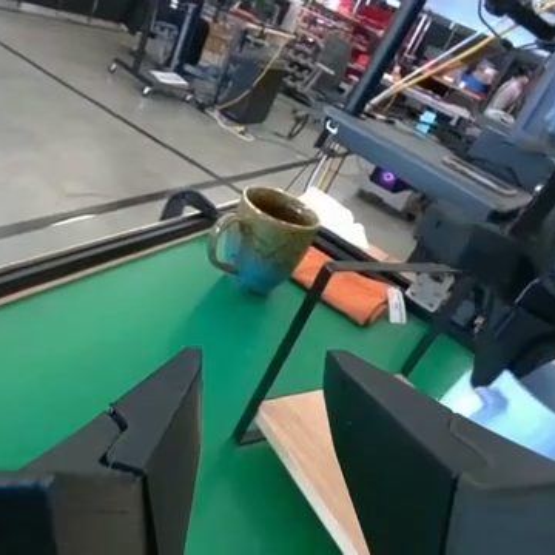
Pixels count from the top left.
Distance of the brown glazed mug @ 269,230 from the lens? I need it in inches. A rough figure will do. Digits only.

22

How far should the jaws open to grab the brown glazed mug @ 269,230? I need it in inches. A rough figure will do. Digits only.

4

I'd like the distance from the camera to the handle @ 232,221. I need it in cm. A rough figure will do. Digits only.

59

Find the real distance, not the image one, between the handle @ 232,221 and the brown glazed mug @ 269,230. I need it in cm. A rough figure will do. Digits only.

5

